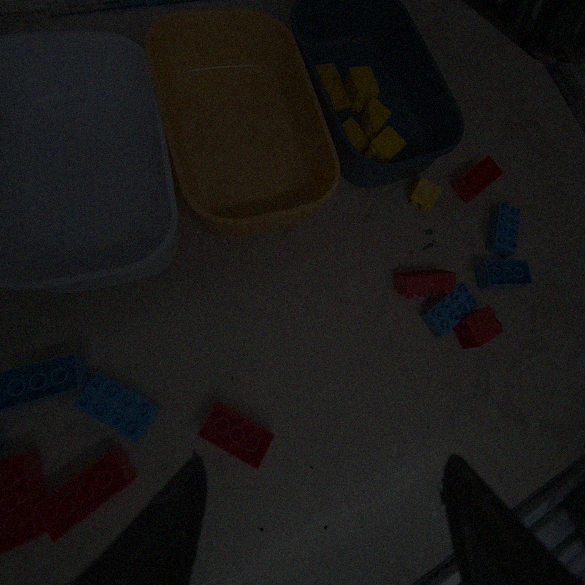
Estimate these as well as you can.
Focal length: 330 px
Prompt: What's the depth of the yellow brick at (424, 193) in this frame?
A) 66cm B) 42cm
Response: B) 42cm

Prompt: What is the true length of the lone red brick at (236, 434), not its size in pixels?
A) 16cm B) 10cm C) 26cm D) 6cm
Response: D) 6cm

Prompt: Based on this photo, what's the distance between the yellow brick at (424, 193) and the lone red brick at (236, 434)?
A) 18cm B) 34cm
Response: B) 34cm

